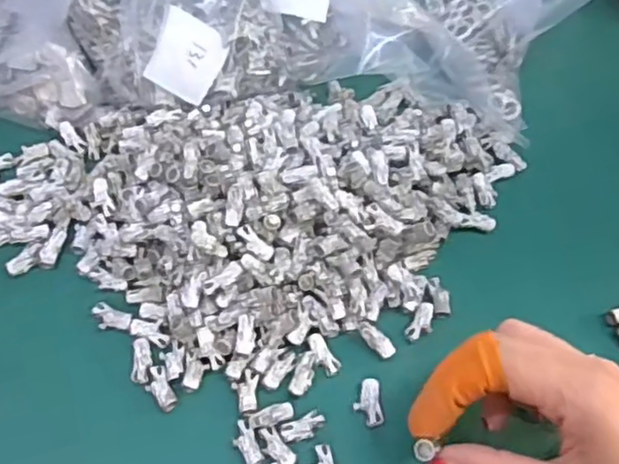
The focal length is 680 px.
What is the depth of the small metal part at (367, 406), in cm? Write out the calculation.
Endpoints: (364, 379), (371, 428)
Real span ≈ 2.5 cm
Apparent span = √((371 − 364)² + (428 − 379)²) = 49 px
Distance = focal length × real span ÷ apparent span = 680 × 2.5 ÷ 49 = 34.7 cm
